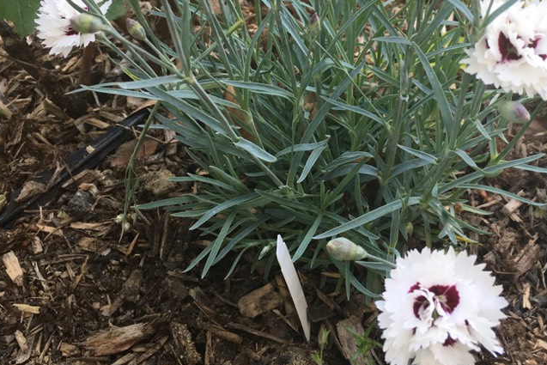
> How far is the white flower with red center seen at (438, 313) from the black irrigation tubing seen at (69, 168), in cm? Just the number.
24.5
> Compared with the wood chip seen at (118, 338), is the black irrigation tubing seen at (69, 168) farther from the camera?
Yes.
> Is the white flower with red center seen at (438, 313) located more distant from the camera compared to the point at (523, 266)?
No.
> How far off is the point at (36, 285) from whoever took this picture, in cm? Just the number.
43.3
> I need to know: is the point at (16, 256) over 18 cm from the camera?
Yes.
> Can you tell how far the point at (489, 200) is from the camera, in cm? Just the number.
47.1
